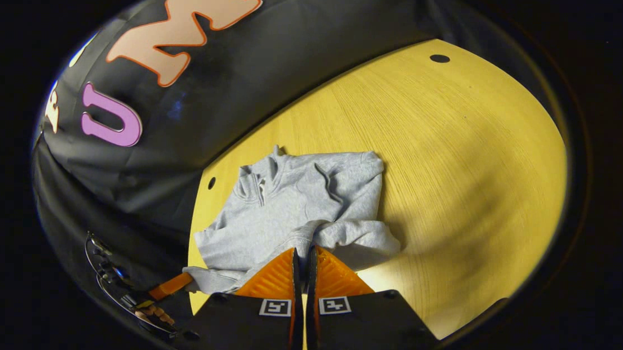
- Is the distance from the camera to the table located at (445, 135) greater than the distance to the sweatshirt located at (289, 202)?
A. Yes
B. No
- B
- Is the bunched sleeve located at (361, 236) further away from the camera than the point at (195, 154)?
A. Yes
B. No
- B
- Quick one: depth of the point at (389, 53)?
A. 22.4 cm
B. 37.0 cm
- B
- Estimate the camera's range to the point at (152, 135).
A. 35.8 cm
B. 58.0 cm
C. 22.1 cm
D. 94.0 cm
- A
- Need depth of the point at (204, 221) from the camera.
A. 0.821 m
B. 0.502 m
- B
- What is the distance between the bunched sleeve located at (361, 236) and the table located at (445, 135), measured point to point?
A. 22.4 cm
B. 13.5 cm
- A
